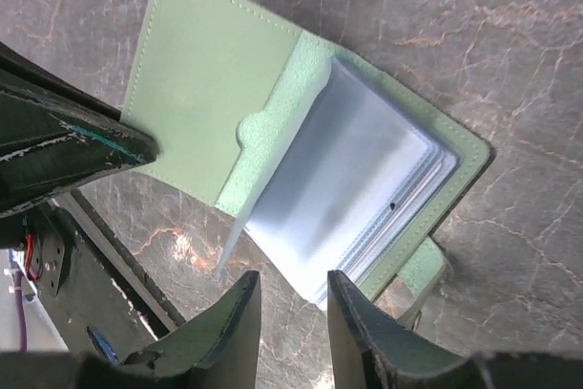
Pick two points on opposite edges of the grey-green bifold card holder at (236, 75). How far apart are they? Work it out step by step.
True span ≈ 14.8 cm
Opposite edges: (138, 45), (438, 249)
Apparent span = √((438 − 138)² + (249 − 45)²) = 363 px
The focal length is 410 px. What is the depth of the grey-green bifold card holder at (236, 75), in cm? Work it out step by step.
Depth = focal length × true span / apparent span = 410 × 14.8 / 363 = 16.7 cm
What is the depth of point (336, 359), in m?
0.114
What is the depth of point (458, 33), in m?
0.154
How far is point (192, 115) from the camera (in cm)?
19.2
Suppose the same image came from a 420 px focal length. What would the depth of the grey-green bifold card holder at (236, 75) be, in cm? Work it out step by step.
Depth = focal length × true span / apparent span = 420 × 14.8 / 363 = 17.1 cm
